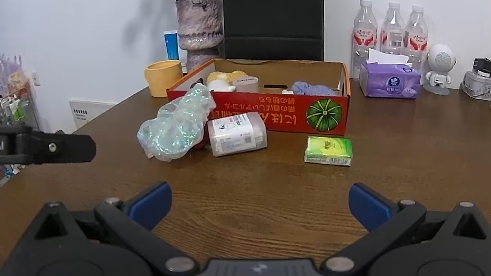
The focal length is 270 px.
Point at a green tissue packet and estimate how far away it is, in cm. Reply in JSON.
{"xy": [328, 150], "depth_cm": 37.2}
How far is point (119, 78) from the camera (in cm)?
101.8
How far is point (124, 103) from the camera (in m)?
0.646
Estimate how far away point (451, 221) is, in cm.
6.7
